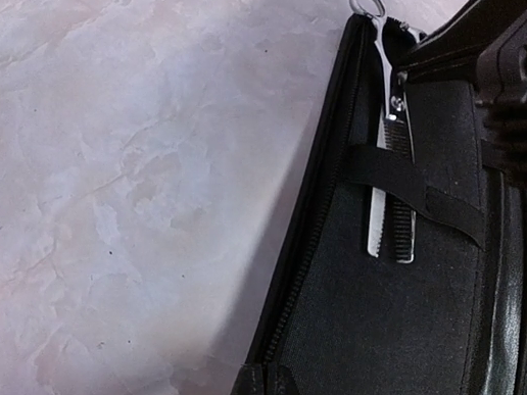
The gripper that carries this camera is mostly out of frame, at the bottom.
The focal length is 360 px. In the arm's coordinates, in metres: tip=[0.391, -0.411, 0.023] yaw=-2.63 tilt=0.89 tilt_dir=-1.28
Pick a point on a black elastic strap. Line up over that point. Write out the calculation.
Black elastic strap: at (412, 186)
Spot straight below the gripper: (254, 377)
Gap right in the image ≈ 0.065 m
Gap up in the image ≈ 0.069 m
Image right, in the arm's axes = (cos(yaw), sin(yaw)) = (cos(-2.63), sin(-2.63)) = (-0.872, -0.490)
Image up, in the arm's axes = (-sin(yaw), cos(yaw)) = (0.490, -0.872)
Move = gap right × image right + gap up × image up = 0.065 × (-0.872, -0.490) + 0.069 × (0.490, -0.872) = (-0.023, -0.092) m
Goal = tip + move = (0.391, -0.411) + (-0.023, -0.092) = (0.368, -0.503) m
Distance to move = √((-0.023)² + (-0.092)²) = 0.095 m
Already lined up (within 0.02 m)? 0.095 ≥ 0.02, so no
